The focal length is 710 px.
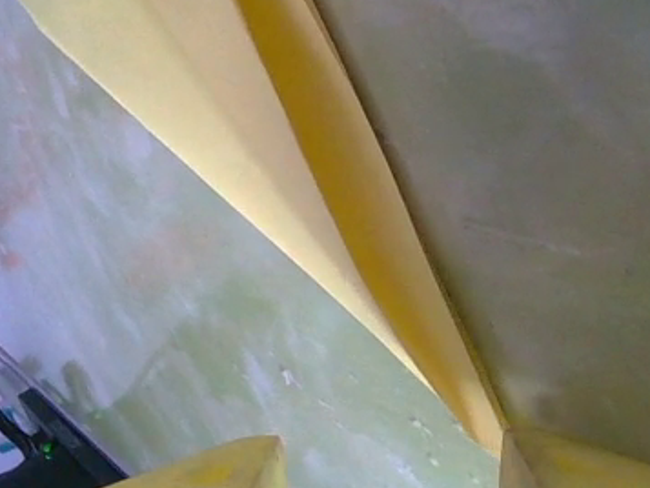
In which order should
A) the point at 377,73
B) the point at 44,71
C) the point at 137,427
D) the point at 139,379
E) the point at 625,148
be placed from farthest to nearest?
the point at 137,427 > the point at 139,379 > the point at 44,71 > the point at 377,73 > the point at 625,148

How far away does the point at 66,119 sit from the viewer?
18.1 centimetres

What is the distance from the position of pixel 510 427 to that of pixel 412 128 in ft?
0.136

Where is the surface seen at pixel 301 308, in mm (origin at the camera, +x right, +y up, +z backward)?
(-4, -11, -130)

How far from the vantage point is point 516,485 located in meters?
0.085

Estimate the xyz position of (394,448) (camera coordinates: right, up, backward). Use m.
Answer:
(0.012, -0.036, -0.127)

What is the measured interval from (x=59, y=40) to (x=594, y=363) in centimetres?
13.1

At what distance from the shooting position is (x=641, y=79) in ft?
0.189

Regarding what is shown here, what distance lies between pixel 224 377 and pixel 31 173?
10.4 centimetres

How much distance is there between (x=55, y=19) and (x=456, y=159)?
0.354 feet

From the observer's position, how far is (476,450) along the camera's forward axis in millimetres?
107

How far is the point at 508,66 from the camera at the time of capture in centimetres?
6.8

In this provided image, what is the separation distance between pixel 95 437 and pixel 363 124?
0.357 metres

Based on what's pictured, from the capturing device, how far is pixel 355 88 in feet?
0.288

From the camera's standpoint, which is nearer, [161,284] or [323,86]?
[323,86]

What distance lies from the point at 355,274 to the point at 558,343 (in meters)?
0.034

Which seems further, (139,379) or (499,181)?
(139,379)

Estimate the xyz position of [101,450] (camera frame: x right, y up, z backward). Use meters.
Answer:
(-0.121, -0.112, -0.404)

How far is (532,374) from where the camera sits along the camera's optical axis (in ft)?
0.289

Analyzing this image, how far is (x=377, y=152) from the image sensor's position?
0.294 ft

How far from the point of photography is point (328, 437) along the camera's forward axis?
148 millimetres

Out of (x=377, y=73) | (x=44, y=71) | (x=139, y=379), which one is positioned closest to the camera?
(x=377, y=73)

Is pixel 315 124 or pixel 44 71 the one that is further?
pixel 44 71
